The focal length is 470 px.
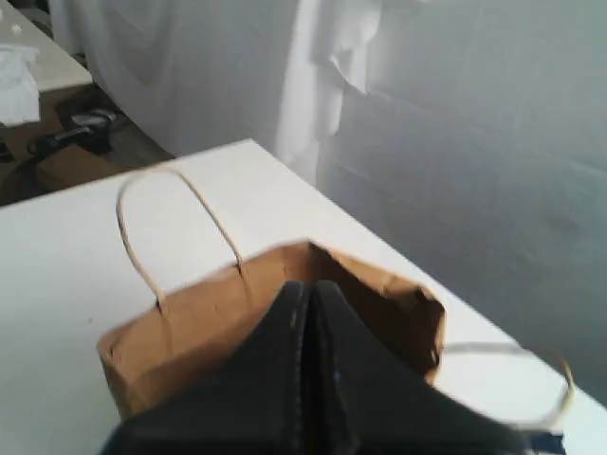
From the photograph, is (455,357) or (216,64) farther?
(216,64)

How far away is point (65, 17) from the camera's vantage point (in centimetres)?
243.4

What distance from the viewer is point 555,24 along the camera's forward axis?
776 millimetres

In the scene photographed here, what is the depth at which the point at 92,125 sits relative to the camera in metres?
2.27

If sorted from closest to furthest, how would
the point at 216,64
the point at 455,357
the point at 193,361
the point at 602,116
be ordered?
the point at 193,361 < the point at 455,357 < the point at 602,116 < the point at 216,64

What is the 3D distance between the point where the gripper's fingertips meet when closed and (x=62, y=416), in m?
0.52

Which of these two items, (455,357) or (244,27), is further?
(244,27)

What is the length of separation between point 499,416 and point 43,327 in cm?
57.9

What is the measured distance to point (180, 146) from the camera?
76.09 inches

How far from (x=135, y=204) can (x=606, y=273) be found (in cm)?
86.6

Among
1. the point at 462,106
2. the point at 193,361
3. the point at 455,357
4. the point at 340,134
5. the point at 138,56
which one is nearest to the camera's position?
the point at 193,361

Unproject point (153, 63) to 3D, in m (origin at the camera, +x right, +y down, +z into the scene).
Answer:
(-0.587, -0.571, 1.849)

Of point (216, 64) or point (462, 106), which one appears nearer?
point (462, 106)

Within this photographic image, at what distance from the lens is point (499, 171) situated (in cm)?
95.0

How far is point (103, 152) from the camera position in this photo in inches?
88.11

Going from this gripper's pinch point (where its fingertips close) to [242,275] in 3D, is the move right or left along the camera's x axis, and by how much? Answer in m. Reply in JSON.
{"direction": "left", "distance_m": 0.052}

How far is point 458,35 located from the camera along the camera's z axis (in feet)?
3.00

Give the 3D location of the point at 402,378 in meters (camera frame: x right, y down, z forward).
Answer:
(0.015, 0.026, 0.071)

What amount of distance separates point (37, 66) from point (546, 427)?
137.1 cm

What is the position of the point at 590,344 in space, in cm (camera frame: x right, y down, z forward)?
(57.9, 27.5, 94.9)

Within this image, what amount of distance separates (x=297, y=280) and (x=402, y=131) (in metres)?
0.75

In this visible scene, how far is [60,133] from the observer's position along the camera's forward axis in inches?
85.93

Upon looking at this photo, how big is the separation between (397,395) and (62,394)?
588 millimetres

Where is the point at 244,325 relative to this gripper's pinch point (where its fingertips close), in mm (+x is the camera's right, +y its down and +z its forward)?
(-51, 66, 277)

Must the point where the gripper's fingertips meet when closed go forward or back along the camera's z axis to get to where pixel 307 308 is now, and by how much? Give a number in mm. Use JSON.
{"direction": "back", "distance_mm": 21}

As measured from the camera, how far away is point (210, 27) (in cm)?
143.2

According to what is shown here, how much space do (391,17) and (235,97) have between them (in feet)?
1.92
